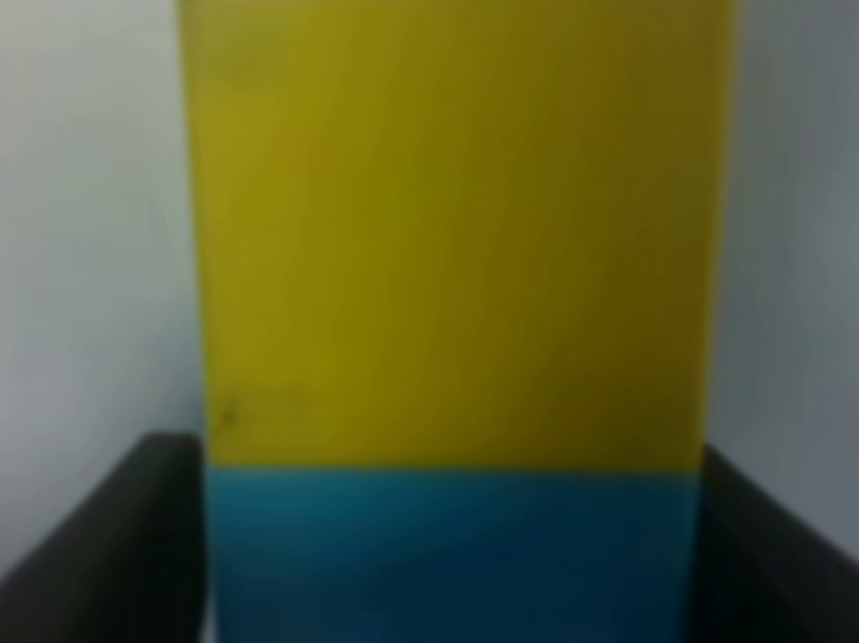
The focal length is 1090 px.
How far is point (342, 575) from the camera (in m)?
0.099
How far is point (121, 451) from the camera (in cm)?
13.5
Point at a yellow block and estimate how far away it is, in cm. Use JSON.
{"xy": [459, 194], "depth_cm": 8.7}
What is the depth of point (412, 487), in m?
0.096
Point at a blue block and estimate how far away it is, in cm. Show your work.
Position in the image: (459, 554)
Edge pixels: (209, 554), (691, 561)
Span in the image = √((691 − 209)² + (561 − 554)²) = 482 px
Real span ≈ 4.3 cm
Depth = focal length × real span / span in the image = 1090 × 4.3 / 482 = 9.7 cm
